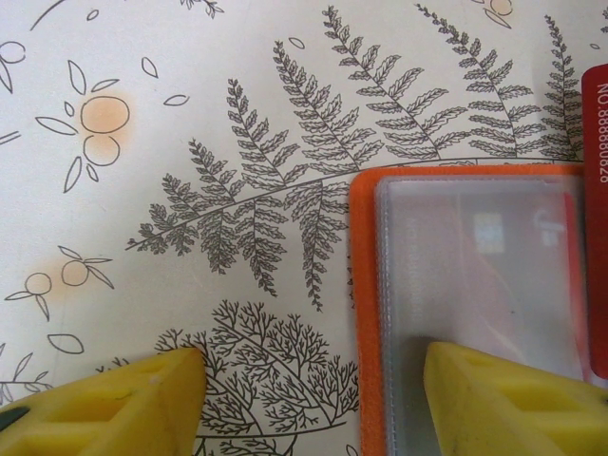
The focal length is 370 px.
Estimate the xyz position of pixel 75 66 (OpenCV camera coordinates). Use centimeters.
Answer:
(-6.4, -4.5, 10.2)

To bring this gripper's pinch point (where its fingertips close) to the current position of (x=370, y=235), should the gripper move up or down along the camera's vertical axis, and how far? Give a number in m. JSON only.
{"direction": "up", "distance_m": 0.033}

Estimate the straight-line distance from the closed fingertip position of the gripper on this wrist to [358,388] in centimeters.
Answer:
1.6

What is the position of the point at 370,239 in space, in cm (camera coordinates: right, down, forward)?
(1.7, 0.3, 10.1)

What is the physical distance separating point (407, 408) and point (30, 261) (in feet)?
0.34

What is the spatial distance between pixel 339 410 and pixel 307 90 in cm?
9.0

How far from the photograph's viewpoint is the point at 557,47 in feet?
0.39

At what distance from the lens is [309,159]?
0.345 ft

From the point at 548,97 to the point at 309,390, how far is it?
0.12 metres

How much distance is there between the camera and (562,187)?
0.11 metres

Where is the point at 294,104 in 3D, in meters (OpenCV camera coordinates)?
(-0.004, -0.036, 0.107)

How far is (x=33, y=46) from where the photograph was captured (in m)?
0.10

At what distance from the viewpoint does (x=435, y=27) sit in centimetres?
11.5

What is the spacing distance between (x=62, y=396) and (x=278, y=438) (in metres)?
0.05

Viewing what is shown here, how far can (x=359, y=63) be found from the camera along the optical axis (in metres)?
0.11

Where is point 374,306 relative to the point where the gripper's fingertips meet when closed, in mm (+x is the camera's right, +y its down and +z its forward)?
(16, -13, 6)

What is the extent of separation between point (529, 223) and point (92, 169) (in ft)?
0.40

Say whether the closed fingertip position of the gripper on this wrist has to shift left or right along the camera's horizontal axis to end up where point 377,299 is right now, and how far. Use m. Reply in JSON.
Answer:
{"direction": "right", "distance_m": 0.017}

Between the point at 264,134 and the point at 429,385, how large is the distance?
0.259 ft

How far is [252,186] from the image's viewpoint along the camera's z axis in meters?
0.10

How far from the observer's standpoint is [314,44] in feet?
0.36

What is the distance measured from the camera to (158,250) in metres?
0.10
